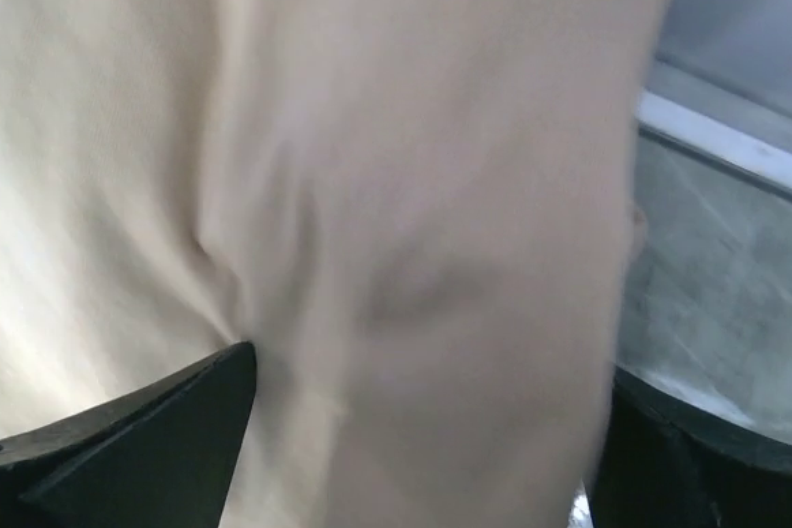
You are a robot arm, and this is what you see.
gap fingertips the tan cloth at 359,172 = 0.05 meters
